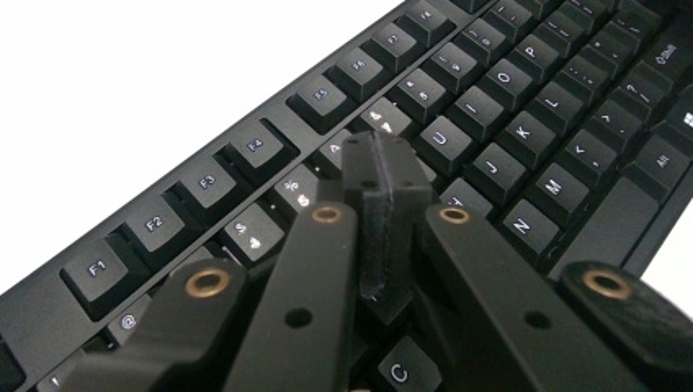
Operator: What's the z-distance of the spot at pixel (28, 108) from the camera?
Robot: About 5.5 inches
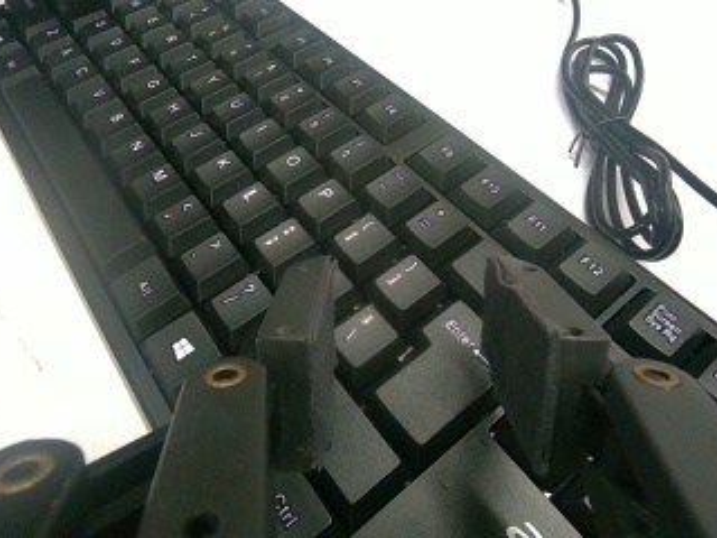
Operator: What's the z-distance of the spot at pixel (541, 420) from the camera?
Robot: About 2.9 inches
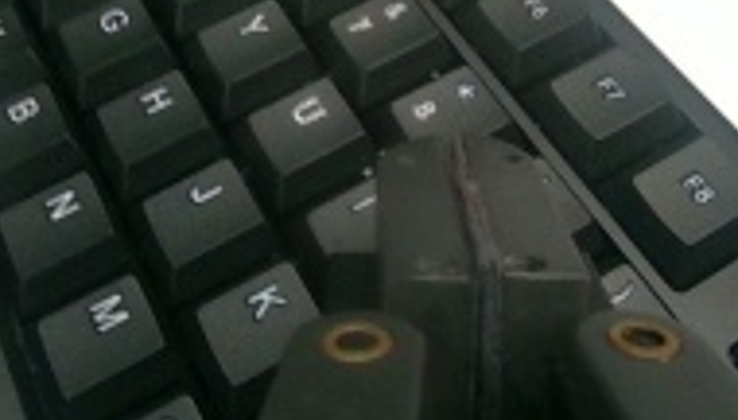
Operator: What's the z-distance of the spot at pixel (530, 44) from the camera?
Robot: About 5.0 inches
